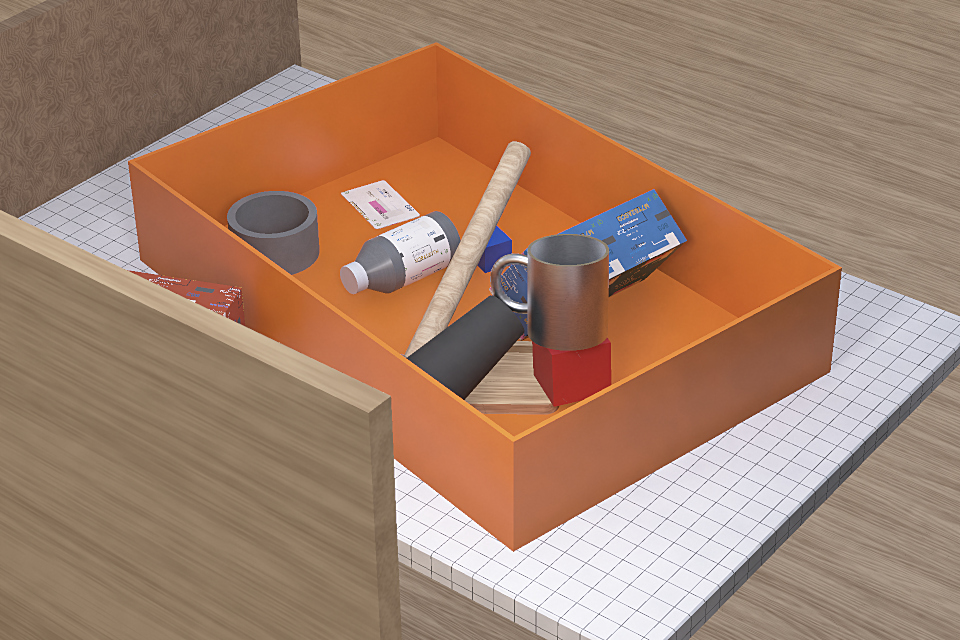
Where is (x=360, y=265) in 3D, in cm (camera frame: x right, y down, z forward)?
(-11.9, -5.4, 201.4)

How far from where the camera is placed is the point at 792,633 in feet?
9.761

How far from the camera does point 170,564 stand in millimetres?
1368

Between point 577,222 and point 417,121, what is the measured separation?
0.800 ft

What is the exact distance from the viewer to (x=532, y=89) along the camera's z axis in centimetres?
435.5

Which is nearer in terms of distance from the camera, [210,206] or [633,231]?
[633,231]

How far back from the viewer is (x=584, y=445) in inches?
68.06

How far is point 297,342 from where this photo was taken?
189.9cm

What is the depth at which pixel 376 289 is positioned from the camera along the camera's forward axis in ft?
6.663

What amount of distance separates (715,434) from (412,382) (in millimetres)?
297

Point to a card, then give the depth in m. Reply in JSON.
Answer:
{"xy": [380, 204], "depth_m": 2.190}

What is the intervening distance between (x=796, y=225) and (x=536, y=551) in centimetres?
226.9

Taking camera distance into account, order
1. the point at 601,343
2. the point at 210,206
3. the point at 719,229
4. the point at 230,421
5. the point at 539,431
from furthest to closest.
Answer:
the point at 210,206 > the point at 719,229 > the point at 601,343 > the point at 539,431 > the point at 230,421

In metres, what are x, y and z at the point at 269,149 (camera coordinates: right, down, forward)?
(-0.224, -0.182, 2.153)

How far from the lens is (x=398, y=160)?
2269 mm

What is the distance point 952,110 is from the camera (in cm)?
426.1

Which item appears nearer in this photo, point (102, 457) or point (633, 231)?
point (102, 457)

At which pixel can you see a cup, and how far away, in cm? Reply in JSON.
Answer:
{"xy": [470, 346], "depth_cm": 181.9}

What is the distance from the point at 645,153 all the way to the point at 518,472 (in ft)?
8.218
